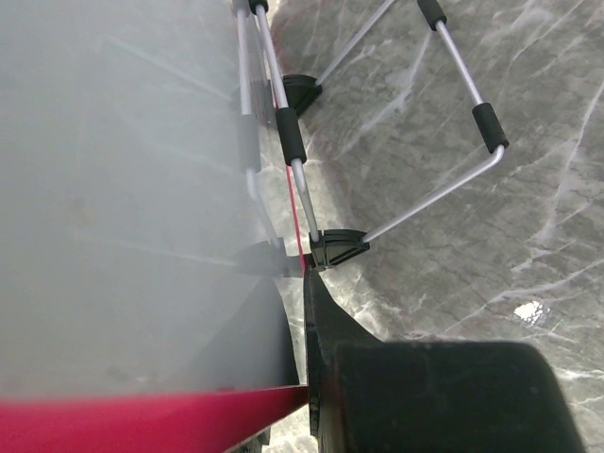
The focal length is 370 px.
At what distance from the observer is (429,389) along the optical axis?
31 millimetres

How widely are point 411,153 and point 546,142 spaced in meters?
0.09

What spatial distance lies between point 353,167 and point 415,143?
6.0cm

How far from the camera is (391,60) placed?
26.7 centimetres

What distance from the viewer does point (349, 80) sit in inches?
11.78

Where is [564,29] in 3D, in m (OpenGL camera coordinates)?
(0.128, 0.098, -0.184)

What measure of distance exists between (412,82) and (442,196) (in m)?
0.08

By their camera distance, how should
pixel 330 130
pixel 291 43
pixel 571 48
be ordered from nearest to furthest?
pixel 571 48 < pixel 330 130 < pixel 291 43

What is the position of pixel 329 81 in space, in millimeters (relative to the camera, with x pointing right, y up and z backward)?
(17, 123, -318)

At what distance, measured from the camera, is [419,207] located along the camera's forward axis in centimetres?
25.1

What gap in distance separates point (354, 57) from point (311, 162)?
0.311 feet

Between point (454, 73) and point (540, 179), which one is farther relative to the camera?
point (454, 73)

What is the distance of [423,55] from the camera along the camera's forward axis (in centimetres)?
24.7

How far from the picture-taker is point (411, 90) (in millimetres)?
254

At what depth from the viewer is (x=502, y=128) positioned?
209 millimetres

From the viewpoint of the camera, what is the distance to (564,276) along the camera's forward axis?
0.614 feet

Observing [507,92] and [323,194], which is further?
[323,194]
